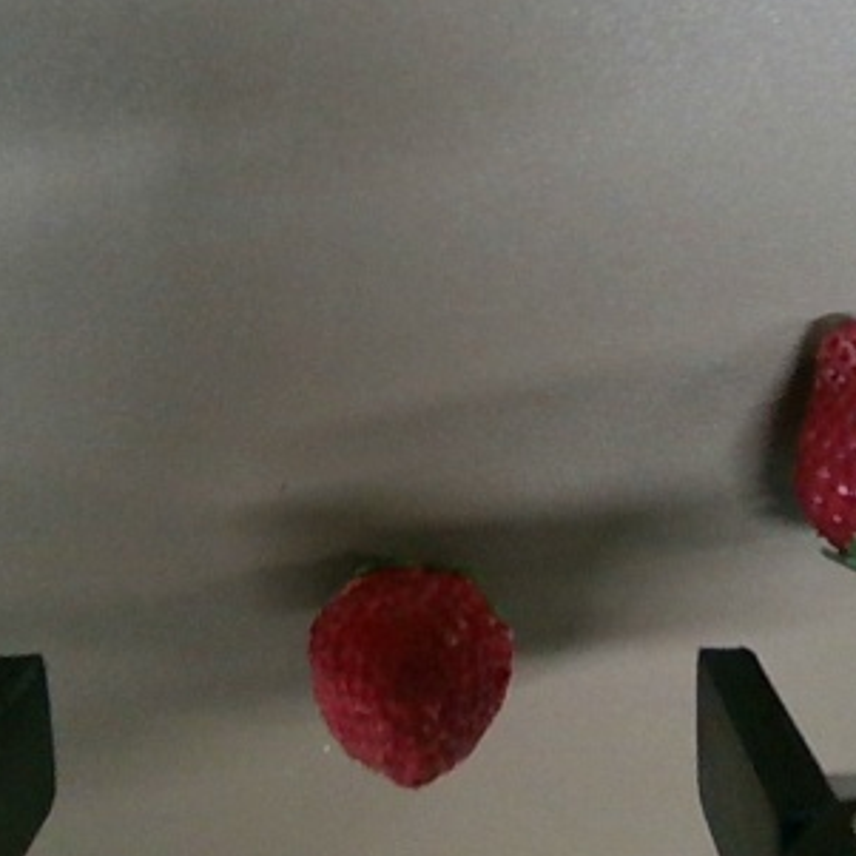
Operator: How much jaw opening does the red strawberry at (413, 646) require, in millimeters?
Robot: 31
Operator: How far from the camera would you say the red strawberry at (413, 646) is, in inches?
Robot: 6.4
